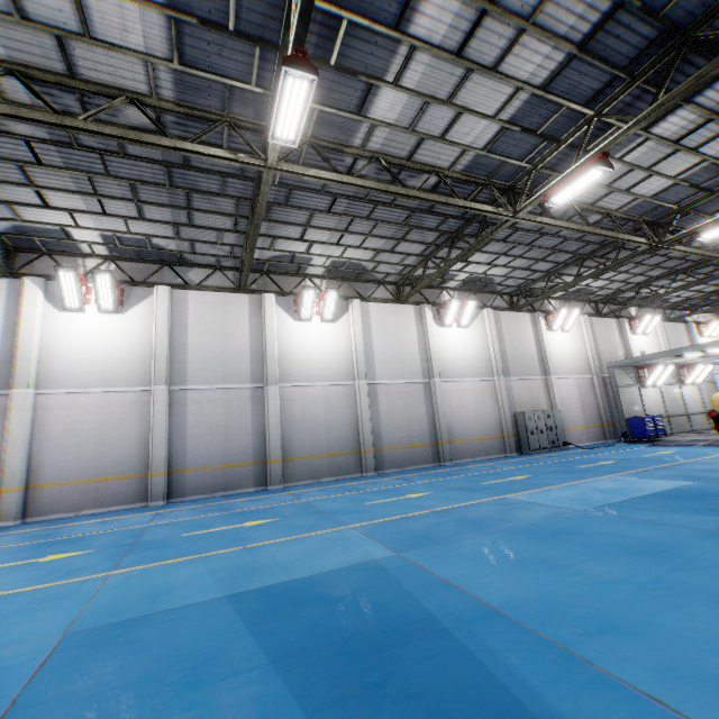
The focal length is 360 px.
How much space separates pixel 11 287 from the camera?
481 inches

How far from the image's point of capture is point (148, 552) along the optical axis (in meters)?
6.63

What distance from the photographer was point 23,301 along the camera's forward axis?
476 inches

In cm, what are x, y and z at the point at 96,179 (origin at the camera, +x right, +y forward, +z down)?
(-718, 980, -491)

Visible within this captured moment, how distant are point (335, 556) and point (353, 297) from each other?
1311 centimetres

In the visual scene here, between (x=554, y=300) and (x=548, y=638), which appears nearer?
(x=548, y=638)

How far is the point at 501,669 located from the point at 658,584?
231cm

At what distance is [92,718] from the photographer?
8.34ft

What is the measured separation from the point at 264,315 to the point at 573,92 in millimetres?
12057

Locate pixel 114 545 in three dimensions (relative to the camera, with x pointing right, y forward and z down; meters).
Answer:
(-5.02, 7.36, 3.80)

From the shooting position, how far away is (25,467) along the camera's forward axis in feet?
36.8

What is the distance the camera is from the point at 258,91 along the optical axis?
768 cm

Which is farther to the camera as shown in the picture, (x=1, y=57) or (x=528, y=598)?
(x=1, y=57)

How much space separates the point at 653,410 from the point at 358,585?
23790 mm

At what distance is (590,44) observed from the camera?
7.38 m

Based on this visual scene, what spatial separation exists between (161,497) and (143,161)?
10.4 meters

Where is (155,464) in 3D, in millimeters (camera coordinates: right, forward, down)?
(-7081, 12484, 3648)

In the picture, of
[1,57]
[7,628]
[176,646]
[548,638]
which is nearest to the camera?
[548,638]

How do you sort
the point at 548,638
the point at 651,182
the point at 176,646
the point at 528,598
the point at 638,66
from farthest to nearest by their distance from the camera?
the point at 651,182
the point at 638,66
the point at 528,598
the point at 176,646
the point at 548,638

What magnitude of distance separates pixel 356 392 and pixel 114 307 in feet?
32.4

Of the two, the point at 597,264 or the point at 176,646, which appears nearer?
the point at 176,646

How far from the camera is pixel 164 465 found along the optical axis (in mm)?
12586

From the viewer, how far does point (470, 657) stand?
284cm
